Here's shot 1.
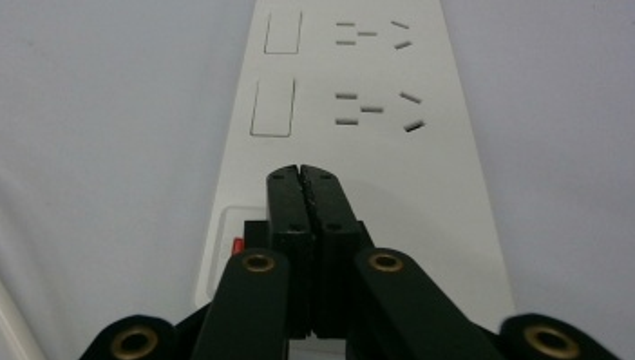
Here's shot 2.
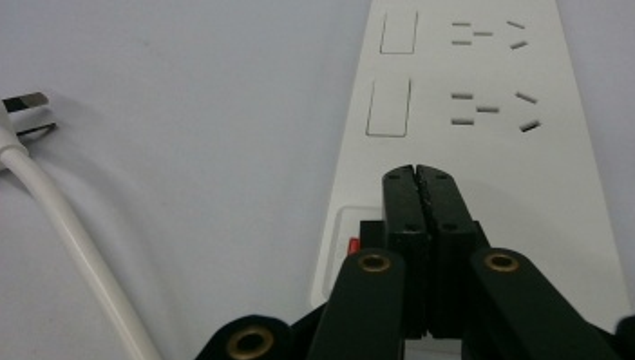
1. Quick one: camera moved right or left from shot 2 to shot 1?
Right
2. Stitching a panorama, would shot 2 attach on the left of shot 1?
Yes
